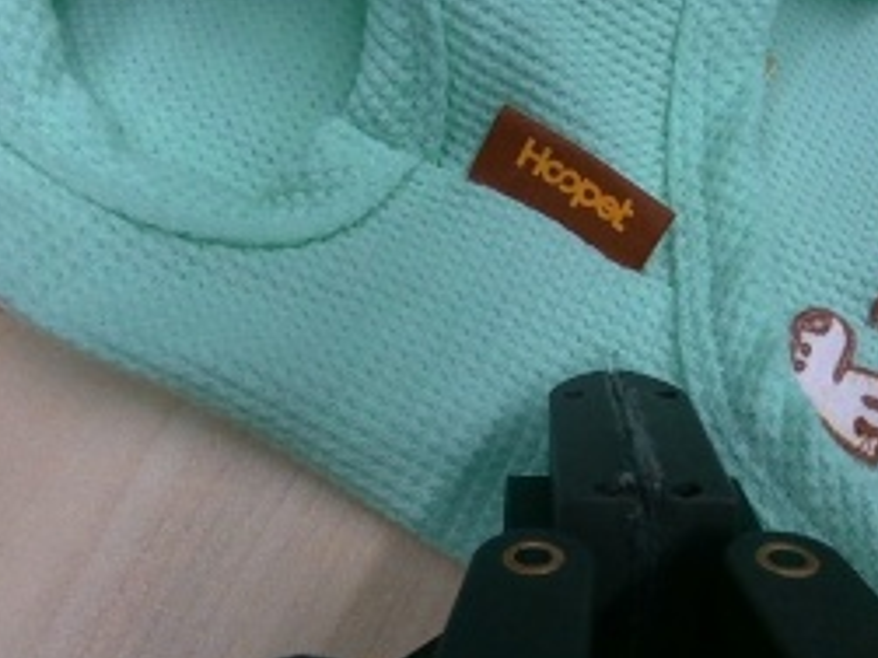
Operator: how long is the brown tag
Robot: approx. 27 millimetres
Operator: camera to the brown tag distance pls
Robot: approx. 103 millimetres
